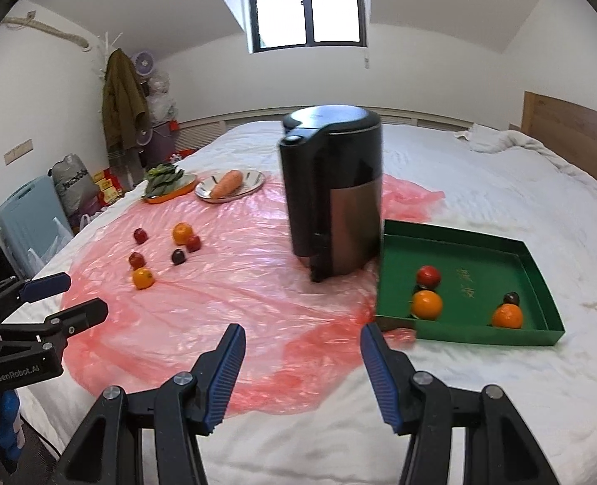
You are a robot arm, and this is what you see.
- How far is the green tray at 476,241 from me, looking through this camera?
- About 39.1 centimeters.
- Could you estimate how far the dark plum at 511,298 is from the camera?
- About 26.7 centimeters.
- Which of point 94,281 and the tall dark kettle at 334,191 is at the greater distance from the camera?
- Point 94,281.
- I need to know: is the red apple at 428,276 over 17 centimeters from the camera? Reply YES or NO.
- YES.
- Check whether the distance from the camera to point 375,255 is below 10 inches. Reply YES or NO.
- NO.
